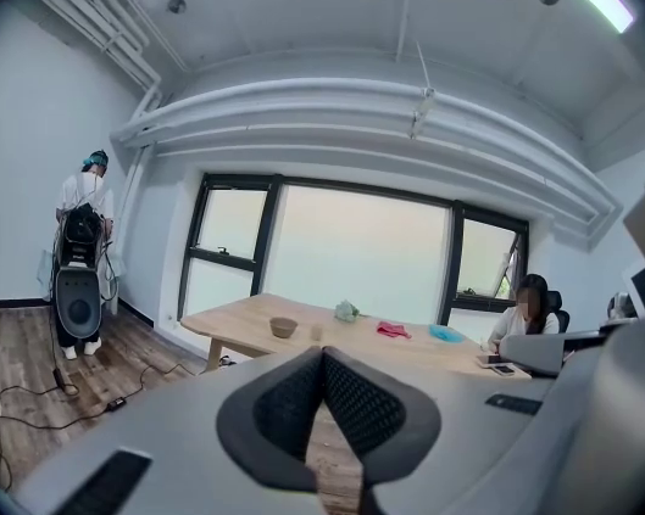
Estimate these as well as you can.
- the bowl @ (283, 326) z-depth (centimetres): 68.6
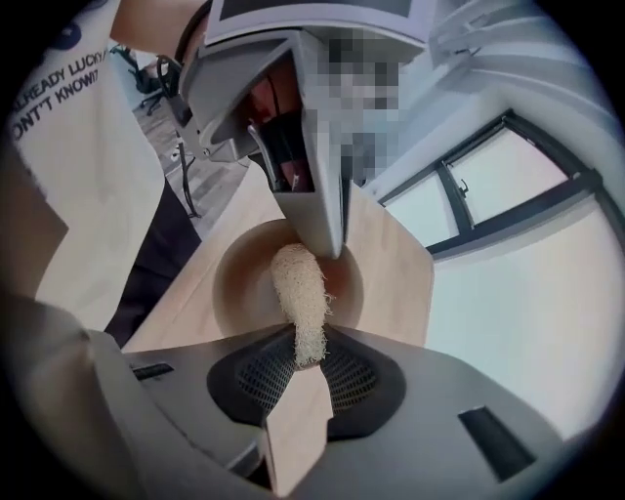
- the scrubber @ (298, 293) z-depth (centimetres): 10.3
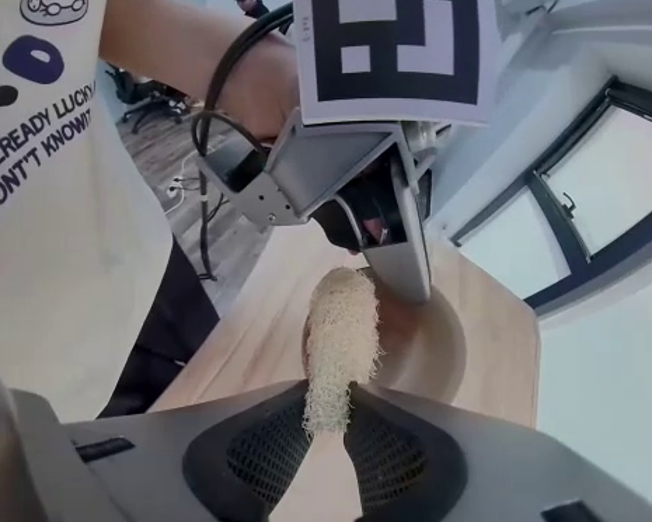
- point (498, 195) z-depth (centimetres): 120.1
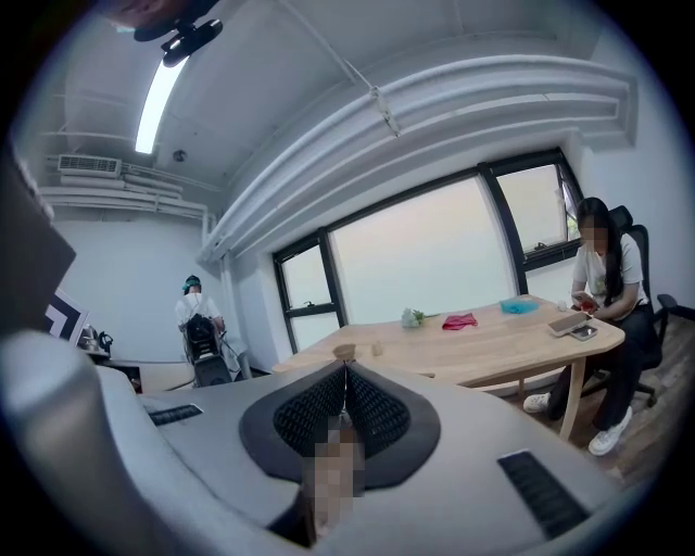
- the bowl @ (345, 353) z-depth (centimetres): 67.3
